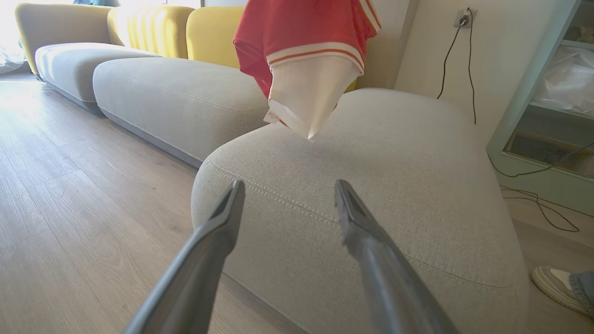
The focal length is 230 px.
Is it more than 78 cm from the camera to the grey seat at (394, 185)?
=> No
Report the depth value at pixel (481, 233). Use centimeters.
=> Approx. 31 cm
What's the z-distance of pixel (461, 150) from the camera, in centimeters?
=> Approx. 52 cm
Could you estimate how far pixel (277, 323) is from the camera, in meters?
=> Approx. 0.51 m
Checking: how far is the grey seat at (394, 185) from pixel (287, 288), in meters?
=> Approx. 0.25 m
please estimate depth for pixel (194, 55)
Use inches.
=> Approx. 60 in
